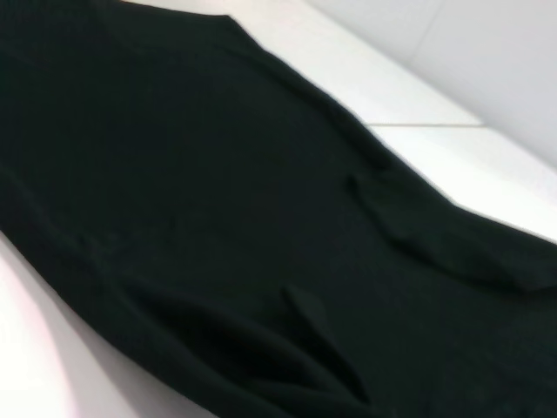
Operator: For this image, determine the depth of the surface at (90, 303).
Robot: approximately 27.8 cm
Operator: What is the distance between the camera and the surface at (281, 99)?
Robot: approximately 62.6 cm
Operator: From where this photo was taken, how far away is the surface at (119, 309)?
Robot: approximately 27.7 cm
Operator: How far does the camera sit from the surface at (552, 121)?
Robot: approximately 92.4 cm
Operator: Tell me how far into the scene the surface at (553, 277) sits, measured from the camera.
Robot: approximately 50.3 cm
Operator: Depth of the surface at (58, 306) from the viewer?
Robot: approximately 27.4 cm
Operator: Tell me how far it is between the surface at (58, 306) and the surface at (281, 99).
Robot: approximately 41.3 cm
